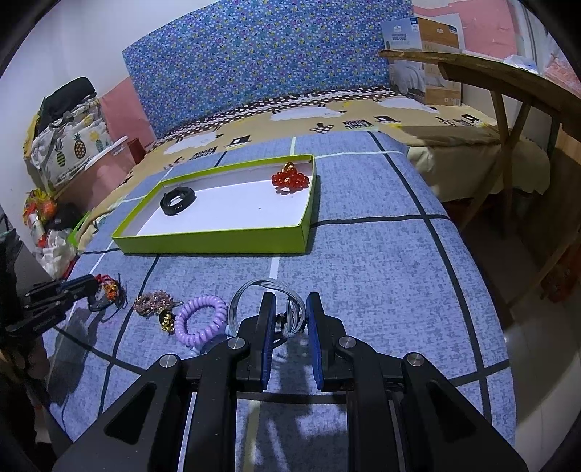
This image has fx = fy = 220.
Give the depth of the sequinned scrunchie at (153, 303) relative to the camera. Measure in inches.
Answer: Approximately 7.2 inches.
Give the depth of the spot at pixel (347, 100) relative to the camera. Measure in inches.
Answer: Approximately 39.4 inches.
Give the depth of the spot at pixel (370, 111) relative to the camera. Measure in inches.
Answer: Approximately 30.6 inches.
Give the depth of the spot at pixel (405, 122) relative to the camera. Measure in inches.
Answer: Approximately 24.8 inches.
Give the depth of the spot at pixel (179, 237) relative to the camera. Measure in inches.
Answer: Approximately 8.5 inches.
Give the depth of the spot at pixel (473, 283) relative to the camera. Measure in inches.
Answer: Approximately 5.5 inches.
